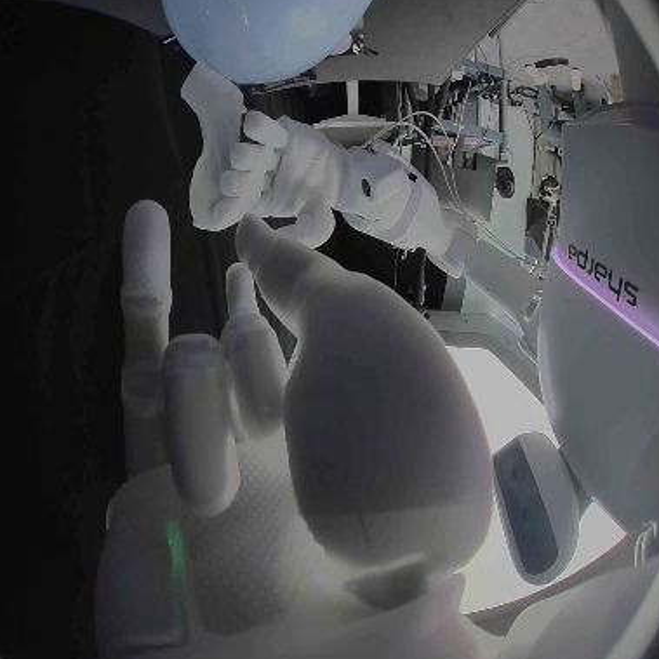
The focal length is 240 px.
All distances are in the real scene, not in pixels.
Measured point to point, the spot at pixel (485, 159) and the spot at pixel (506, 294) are 1399 mm apart.
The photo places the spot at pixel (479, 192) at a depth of 1345 mm.
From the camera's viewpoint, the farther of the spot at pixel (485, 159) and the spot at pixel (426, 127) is the spot at pixel (485, 159).
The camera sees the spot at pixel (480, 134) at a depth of 1120 mm.
